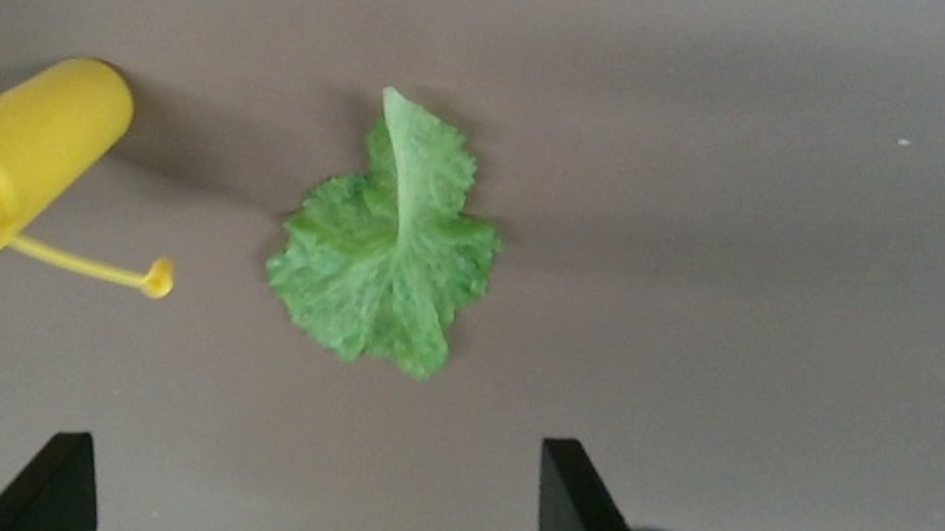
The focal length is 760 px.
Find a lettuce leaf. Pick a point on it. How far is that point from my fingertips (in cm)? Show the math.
Where the fingertips would meet: at (324, 455), depth ≈ 16.4 cm
Lettuce leaf: at (389, 240), depth ≈ 39.5 cm
Forward = object depth − fingertip depth = 39.5 − 16.4 = 23.1 cm
Right of the fingertips ≈ 1.9 cm
Down from the fingertips ≈ -2.7 cm
Straight-line distance = √(forward² + right² + down²) = √(23.1² + 1.9² + (-2.7)²) = 23.3 cm
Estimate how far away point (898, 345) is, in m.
0.433
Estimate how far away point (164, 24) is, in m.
0.377
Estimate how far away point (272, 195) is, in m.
0.409
